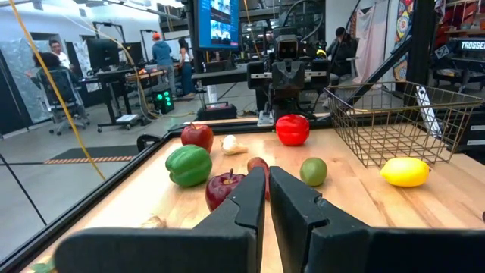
If the image were flipped only top to bottom, which side of the small green fruit at (312, 170) would the yellow lemon be on, left or right? Return JSON. Answer: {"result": "right"}
Shifting the small green fruit at (312, 170) which way, left or right in the camera view, would widen the horizontal gap between it and the yellow lemon? Return JSON. Answer: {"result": "left"}
